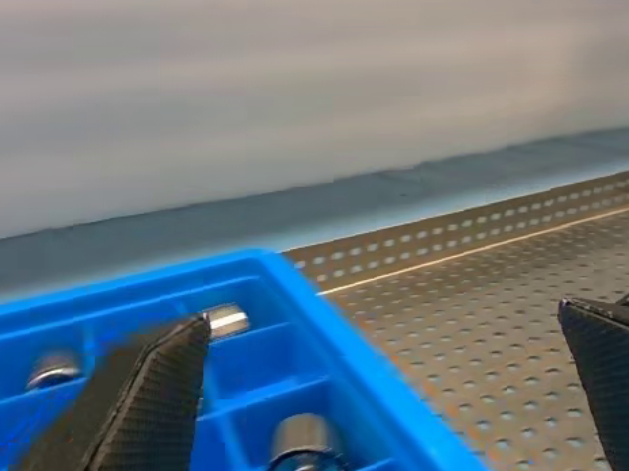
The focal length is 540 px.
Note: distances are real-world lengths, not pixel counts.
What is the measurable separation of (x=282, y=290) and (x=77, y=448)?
0.758ft

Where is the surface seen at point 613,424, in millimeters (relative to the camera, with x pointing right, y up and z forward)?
(49, -31, 83)

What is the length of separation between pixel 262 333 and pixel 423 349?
105mm

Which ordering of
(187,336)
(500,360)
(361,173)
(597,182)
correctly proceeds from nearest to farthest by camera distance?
(187,336) < (500,360) < (597,182) < (361,173)

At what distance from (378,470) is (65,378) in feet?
0.55

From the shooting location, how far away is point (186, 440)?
8.9 centimetres

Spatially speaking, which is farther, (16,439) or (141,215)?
(141,215)

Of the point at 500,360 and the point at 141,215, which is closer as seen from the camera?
the point at 500,360

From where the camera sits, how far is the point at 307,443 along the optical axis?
20.0 centimetres

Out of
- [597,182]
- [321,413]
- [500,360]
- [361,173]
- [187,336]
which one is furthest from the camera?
[361,173]

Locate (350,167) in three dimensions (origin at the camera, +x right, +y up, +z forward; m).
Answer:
(0.046, 0.085, 0.668)

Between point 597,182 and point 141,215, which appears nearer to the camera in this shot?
point 597,182

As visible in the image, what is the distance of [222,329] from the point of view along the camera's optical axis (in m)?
0.29

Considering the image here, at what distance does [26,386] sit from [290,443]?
0.486 feet

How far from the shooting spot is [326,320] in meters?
0.25

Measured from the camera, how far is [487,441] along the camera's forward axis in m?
0.25

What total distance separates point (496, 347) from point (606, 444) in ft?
0.80

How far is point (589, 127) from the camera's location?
2.548ft

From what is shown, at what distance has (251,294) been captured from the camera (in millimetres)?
324

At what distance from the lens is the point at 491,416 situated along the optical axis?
0.862ft

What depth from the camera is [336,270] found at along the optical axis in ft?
1.33

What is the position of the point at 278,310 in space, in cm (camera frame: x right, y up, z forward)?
(-2.0, -4.3, 30.1)

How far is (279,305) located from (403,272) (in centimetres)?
15.4
